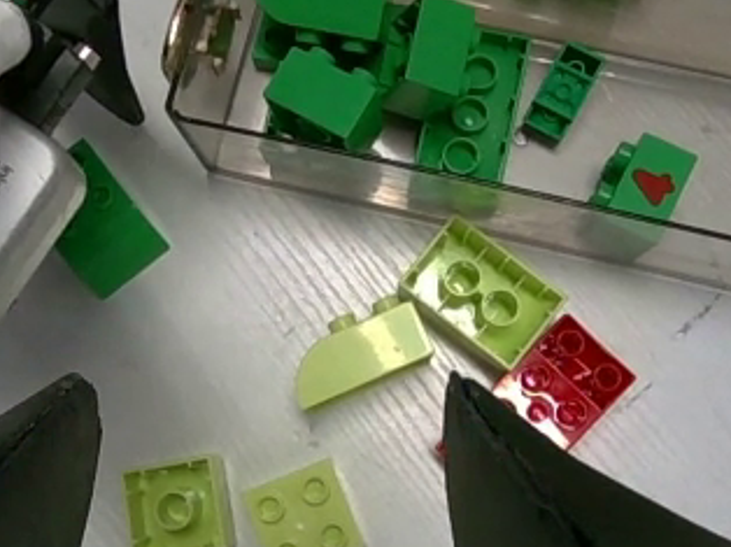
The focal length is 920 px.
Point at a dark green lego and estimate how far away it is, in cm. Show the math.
Position in the image: (324, 103)
Endpoints: (271, 80), (383, 118)
Size in pixels = √((383 − 271)² + (118 − 80)²) = 118 px
True size ≈ 3.9 cm
Distance = focal length × true size ÷ size in pixels = 920 × 3.9 ÷ 118 = 30.4 cm
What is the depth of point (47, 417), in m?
0.12
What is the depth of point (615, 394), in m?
0.30
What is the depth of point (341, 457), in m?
0.32
